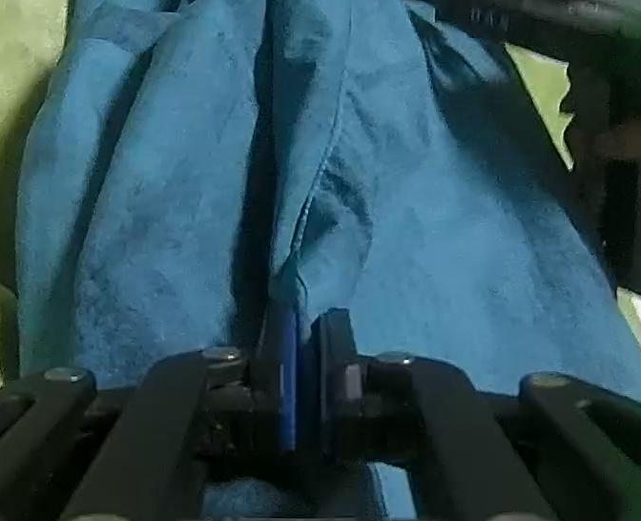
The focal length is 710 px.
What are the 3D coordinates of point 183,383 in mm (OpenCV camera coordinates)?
(-19, 18, 98)

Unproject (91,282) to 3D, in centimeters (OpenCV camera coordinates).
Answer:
(-5.1, 0.6, 15.1)

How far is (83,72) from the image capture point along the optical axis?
7.09 inches

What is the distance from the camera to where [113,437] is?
80 mm

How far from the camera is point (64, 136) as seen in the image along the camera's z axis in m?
0.171

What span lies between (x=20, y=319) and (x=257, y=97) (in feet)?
0.282

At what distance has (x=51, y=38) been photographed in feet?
0.849

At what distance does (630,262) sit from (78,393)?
296 mm

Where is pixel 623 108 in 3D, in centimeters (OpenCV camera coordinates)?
(14.5, -6.8, 30.7)

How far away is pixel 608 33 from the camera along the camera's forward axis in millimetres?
284

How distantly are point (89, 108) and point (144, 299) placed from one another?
5.8 cm

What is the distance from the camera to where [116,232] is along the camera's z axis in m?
0.156

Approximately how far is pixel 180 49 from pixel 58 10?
0.410 ft

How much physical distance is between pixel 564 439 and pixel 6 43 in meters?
0.241

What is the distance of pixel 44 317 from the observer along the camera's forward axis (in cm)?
15.5

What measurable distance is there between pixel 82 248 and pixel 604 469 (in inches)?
4.81

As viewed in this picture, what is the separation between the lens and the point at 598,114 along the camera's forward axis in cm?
31.7

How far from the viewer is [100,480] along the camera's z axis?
0.230ft
